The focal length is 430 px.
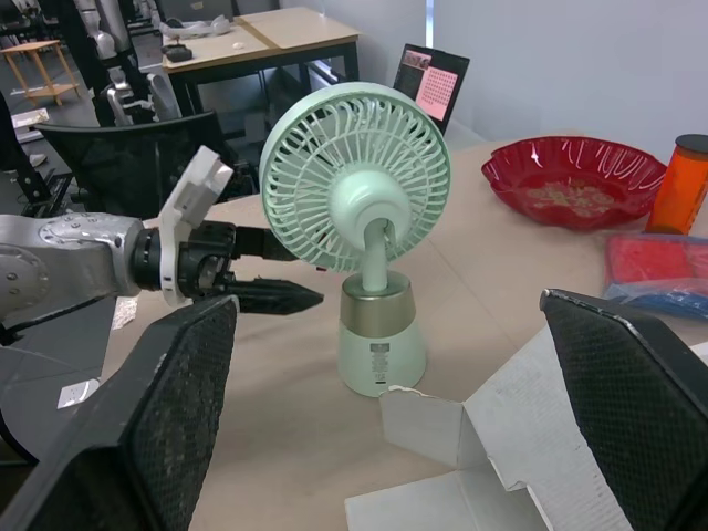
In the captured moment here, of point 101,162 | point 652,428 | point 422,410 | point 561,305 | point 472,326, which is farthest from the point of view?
point 101,162

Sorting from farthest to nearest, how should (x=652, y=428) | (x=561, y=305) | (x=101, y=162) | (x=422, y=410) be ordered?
1. (x=101, y=162)
2. (x=422, y=410)
3. (x=561, y=305)
4. (x=652, y=428)

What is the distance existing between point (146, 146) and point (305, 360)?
2.585ft

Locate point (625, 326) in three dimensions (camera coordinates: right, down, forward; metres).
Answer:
(0.045, 0.010, 0.072)

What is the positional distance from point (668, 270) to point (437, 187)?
270 mm

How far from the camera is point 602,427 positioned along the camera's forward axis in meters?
0.08

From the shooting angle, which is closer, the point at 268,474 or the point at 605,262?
the point at 268,474

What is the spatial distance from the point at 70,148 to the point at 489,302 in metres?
0.97

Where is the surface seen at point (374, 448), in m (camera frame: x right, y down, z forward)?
(0.015, 0.140, 0.334)

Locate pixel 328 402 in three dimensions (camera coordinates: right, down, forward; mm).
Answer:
(-24, 116, 372)

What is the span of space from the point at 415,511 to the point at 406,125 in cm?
26.1

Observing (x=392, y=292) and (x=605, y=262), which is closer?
(x=392, y=292)

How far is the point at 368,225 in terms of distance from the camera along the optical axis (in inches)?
11.21

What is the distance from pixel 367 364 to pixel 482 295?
0.17 meters

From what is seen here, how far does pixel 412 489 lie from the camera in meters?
0.31

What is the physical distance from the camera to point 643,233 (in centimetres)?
47.8

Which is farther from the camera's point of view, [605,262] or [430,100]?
[430,100]

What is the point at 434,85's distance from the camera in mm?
1087

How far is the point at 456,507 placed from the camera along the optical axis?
29.3cm

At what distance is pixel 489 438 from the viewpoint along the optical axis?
0.790 feet

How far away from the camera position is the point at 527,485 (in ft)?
0.70

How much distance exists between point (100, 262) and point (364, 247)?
0.620 feet

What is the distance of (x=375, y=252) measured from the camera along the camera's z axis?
309 mm
